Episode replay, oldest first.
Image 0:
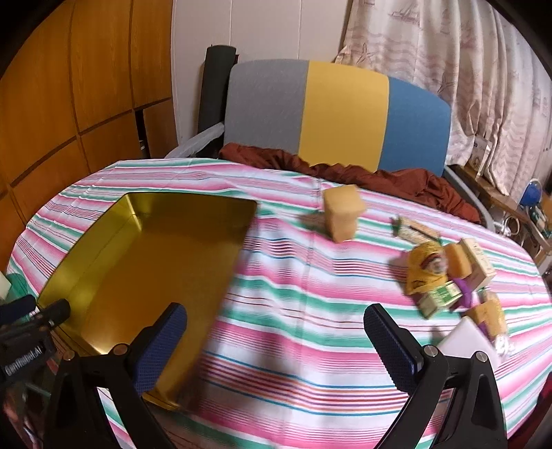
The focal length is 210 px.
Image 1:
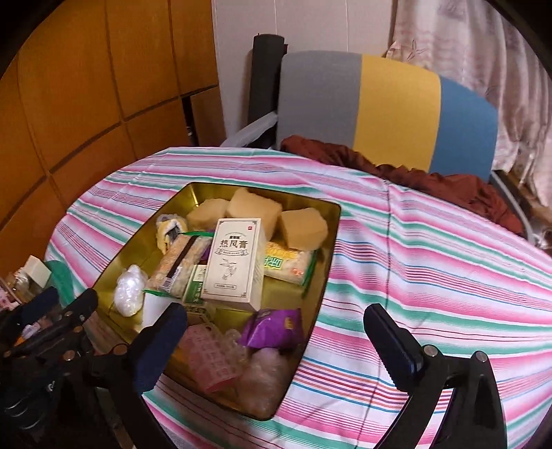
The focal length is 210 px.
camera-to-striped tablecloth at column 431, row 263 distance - 27 cm
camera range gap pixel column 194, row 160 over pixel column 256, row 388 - 40 cm
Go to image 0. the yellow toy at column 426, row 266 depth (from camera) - 22 cm
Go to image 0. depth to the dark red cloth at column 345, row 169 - 47 cm
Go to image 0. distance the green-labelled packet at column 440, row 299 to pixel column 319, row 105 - 89 cm
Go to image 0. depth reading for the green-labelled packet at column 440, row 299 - 21 cm
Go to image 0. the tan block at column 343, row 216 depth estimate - 28 cm
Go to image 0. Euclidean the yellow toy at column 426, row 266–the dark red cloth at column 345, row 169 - 32 cm
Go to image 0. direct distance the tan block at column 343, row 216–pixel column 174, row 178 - 40 cm
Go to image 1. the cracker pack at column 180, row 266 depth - 23 cm
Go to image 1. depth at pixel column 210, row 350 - 17 cm
